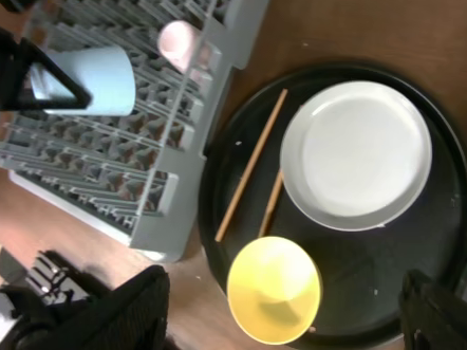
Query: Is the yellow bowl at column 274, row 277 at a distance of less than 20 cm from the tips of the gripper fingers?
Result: no
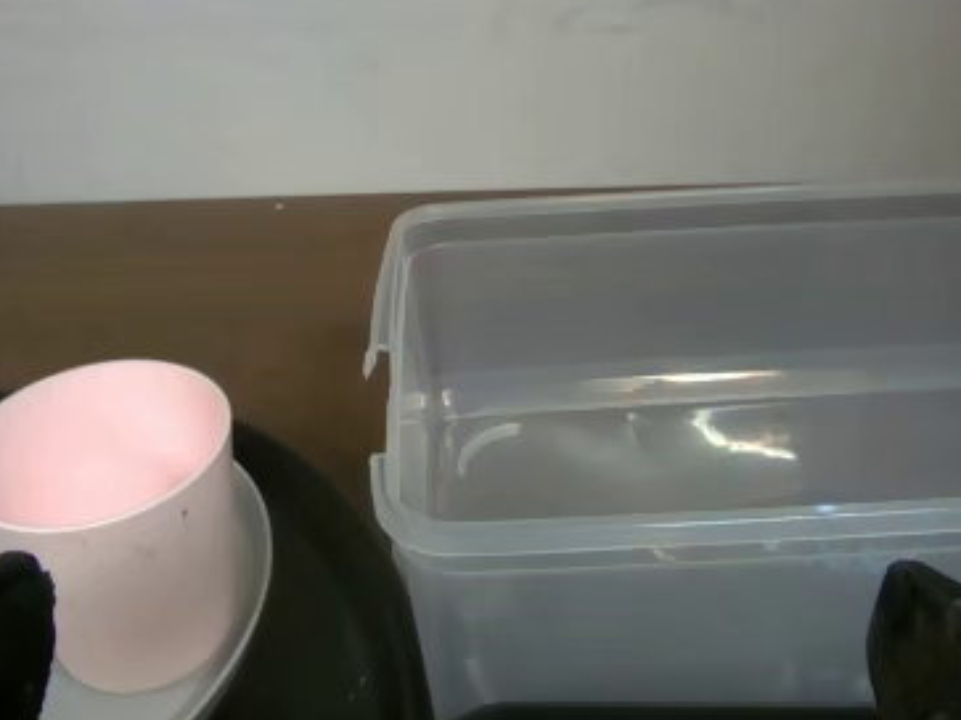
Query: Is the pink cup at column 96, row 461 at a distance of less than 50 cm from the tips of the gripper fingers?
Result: yes
